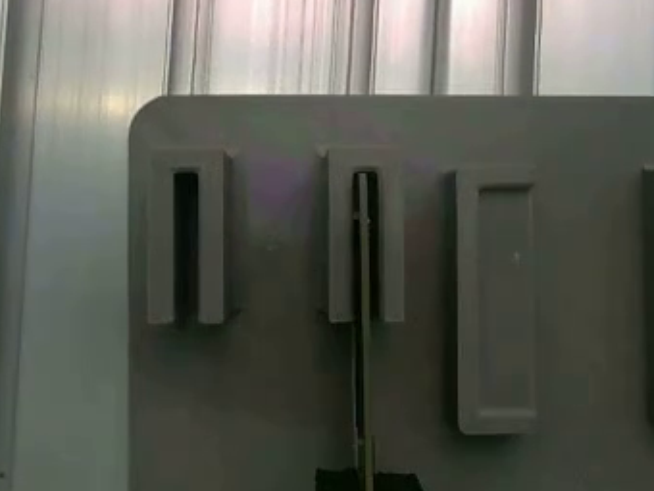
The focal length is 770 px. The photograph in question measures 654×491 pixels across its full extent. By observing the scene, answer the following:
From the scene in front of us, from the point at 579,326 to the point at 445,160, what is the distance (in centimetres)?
4.9

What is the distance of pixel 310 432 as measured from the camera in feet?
0.581

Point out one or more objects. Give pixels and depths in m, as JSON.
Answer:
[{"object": "tray", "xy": [274, 401], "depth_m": 0.177}]

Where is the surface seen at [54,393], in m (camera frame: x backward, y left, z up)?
(-0.180, 0.064, -0.035)

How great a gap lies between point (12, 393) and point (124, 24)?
0.302 feet

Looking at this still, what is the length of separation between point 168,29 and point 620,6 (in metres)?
0.111

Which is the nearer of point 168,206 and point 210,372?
point 168,206

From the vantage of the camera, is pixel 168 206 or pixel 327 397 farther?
pixel 327 397

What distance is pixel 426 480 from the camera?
0.179 m

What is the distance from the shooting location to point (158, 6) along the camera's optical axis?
0.589 feet

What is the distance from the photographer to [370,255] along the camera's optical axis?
15.9 cm

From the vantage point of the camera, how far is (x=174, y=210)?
154mm

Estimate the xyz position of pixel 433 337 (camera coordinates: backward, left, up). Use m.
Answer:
(-0.177, -0.024, -0.021)

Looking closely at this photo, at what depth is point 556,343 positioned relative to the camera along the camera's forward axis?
0.179 metres

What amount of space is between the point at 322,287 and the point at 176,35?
0.070 metres

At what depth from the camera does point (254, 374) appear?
176 millimetres

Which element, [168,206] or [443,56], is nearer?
[168,206]

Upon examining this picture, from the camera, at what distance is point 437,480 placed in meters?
0.179
